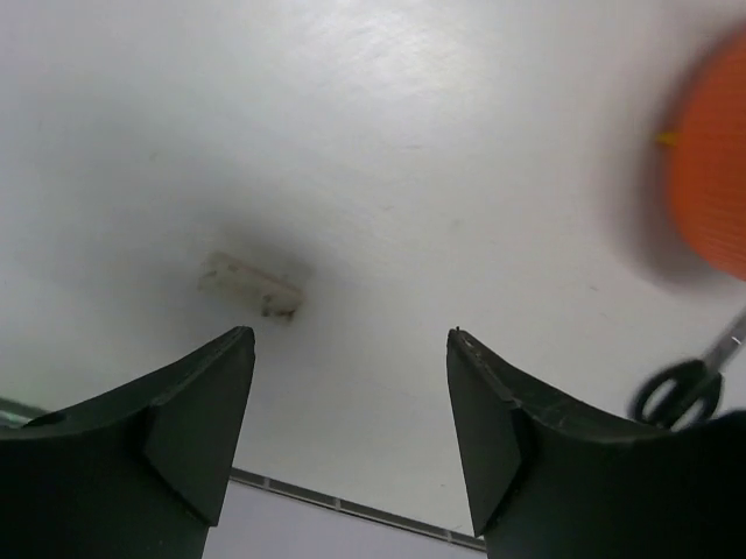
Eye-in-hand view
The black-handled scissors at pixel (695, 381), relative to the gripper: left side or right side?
right
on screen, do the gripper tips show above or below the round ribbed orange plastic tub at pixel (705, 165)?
below
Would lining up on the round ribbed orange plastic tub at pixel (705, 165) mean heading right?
yes
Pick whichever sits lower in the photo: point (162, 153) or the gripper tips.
the gripper tips
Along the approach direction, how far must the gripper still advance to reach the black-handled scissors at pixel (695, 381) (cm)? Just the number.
6.7
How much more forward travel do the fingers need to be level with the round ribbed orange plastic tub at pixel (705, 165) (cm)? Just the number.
10.9
